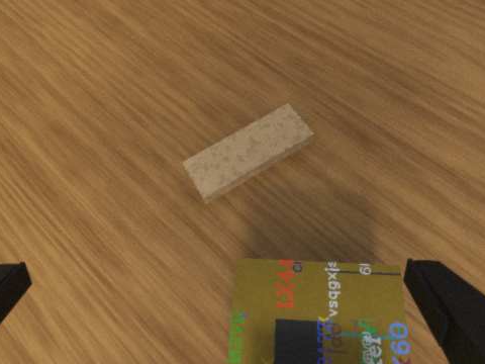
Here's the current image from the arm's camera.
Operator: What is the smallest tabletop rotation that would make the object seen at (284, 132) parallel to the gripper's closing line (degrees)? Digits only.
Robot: 32
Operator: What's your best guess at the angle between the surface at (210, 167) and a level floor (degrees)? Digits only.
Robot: 0
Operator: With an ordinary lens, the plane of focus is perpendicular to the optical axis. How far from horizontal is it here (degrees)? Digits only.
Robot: 26
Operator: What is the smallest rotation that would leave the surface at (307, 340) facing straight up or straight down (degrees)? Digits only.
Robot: 0
